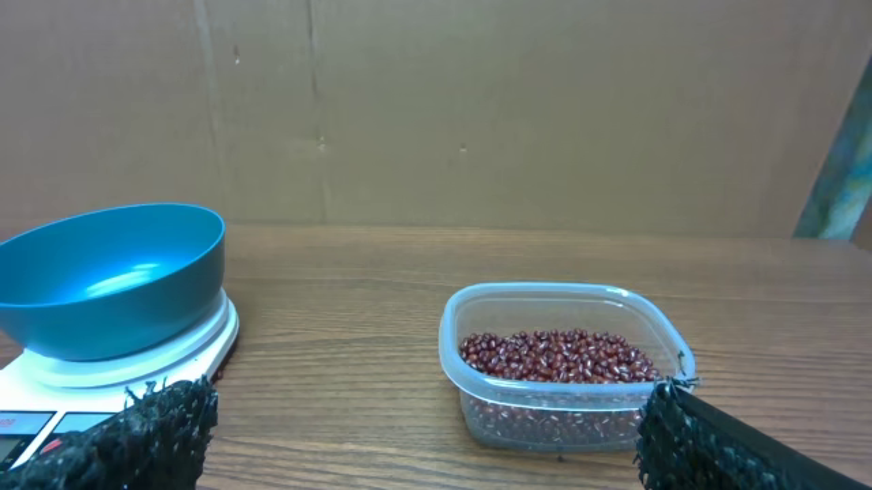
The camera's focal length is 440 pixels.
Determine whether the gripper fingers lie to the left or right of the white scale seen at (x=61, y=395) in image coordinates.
right

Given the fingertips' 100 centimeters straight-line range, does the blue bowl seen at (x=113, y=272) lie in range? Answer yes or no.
yes

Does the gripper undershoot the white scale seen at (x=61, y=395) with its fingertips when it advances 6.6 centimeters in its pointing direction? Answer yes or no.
yes

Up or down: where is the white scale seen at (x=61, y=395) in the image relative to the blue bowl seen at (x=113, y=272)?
down

